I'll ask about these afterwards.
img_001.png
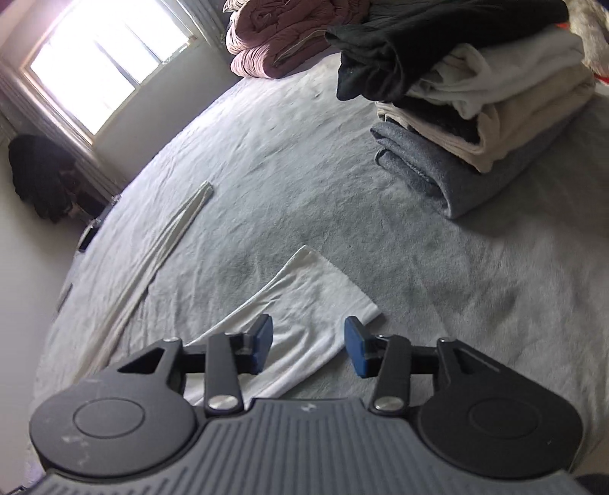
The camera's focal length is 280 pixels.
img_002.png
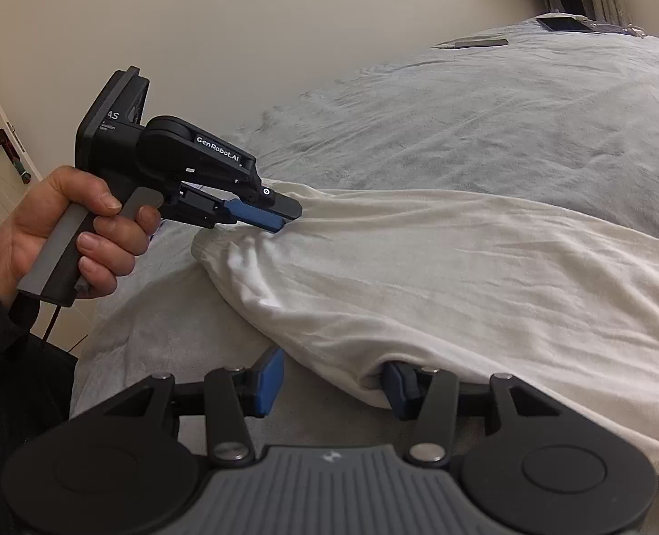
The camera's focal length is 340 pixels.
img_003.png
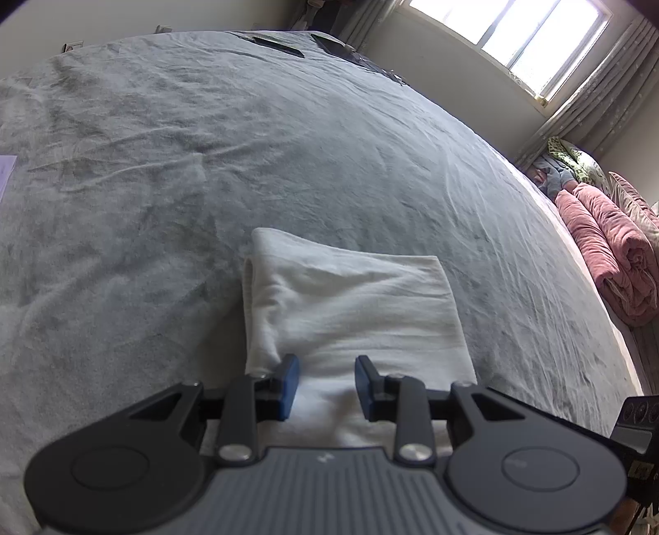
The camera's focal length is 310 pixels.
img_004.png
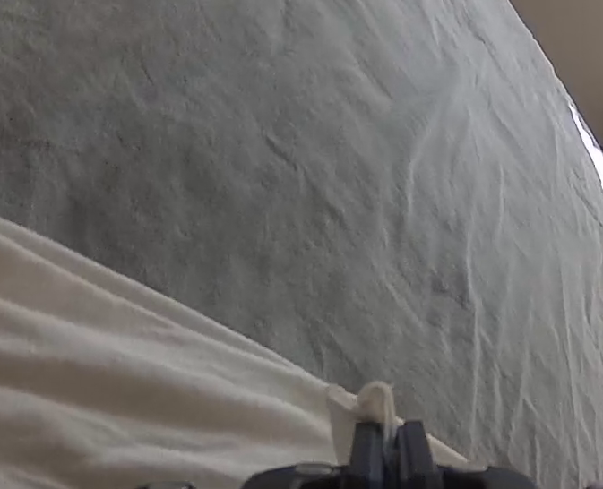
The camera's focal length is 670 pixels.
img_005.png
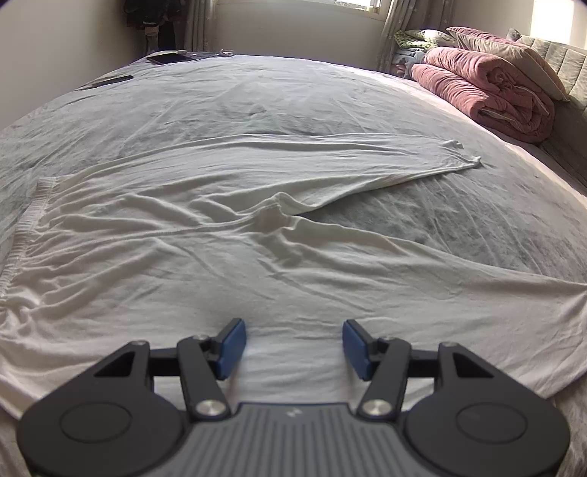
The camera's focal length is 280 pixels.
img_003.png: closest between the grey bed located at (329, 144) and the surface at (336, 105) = the grey bed located at (329, 144)
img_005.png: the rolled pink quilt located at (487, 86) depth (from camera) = 30.6 inches
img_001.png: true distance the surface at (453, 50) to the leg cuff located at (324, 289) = 7.5 inches
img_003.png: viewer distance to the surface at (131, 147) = 8.9 inches
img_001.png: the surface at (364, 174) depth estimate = 10.6 inches
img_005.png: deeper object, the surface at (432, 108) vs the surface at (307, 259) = the surface at (432, 108)
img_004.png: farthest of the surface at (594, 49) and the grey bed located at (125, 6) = the surface at (594, 49)
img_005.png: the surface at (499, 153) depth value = 22.1 inches
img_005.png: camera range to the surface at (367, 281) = 7.6 inches
